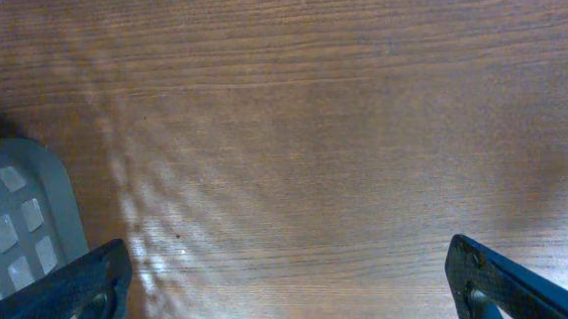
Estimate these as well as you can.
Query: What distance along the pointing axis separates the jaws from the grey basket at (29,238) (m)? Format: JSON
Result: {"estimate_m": 0.098}
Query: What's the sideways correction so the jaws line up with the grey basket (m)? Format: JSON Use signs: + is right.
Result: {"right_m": -0.182}
